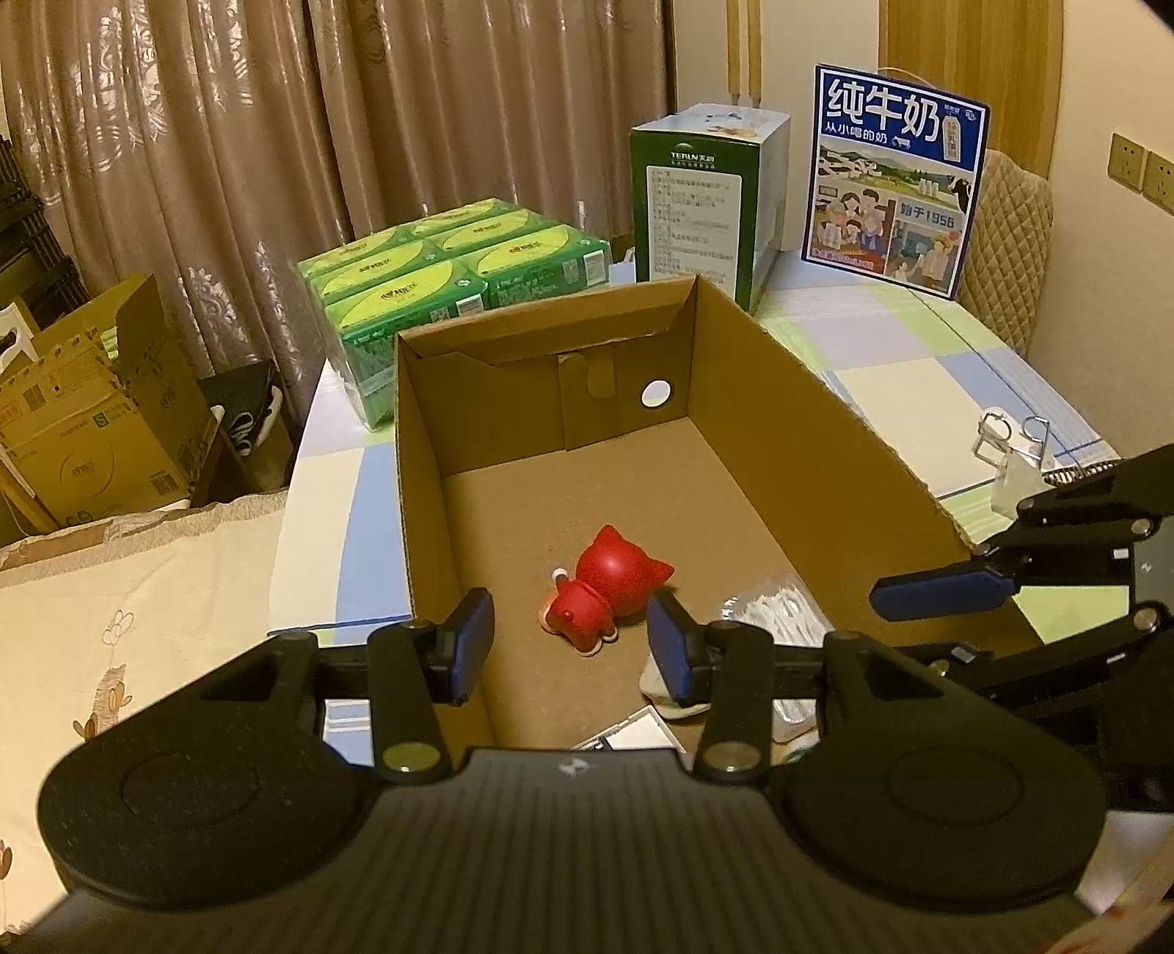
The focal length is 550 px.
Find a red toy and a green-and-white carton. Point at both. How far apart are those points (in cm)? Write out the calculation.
Red toy: at (617, 577), depth ≈ 29.2 cm
Green-and-white carton: at (548, 263), depth ≈ 47.1 cm
Gap in the image plane ≈ 24.8 cm
Depth gap = 47.1 - 29.2 = 17.9 cm
Total distance = √(gap in the image plane² + depth gap²) = √(24.8² + 17.9²) = 30.6 cm
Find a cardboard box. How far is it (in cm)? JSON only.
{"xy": [156, 422], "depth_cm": 78.9}
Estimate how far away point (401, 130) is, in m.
1.115
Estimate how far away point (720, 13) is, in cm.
80.4
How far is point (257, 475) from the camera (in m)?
1.240
